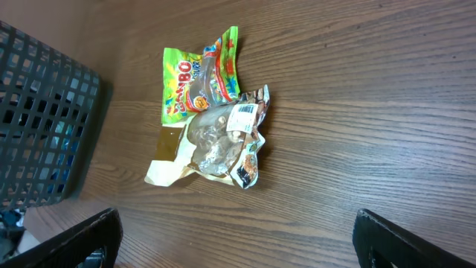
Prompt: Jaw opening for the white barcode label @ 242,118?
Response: Approx. 0.040 m.

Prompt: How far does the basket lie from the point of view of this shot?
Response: Approx. 0.536 m.

